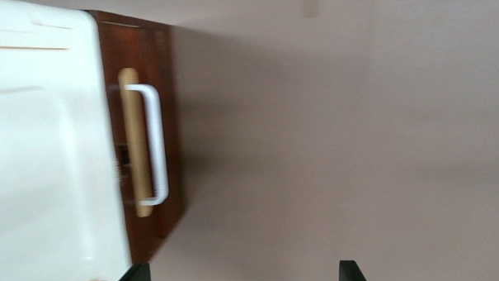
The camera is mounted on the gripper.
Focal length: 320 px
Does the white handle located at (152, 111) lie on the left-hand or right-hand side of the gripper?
Left
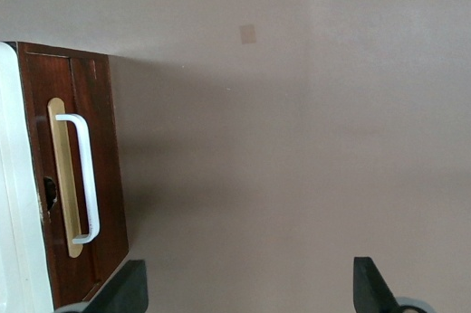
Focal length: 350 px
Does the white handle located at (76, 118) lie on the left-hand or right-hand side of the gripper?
Left
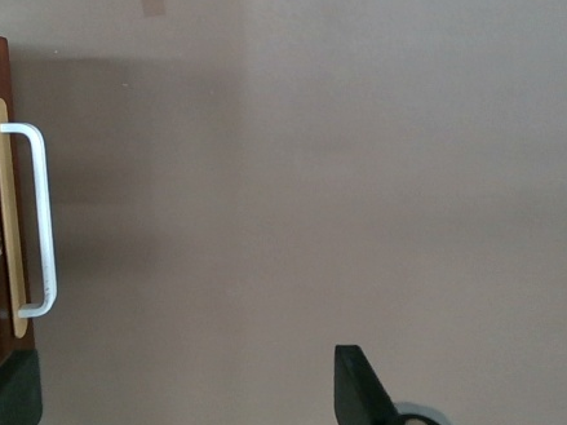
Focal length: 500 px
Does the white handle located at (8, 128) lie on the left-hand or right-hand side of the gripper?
Left
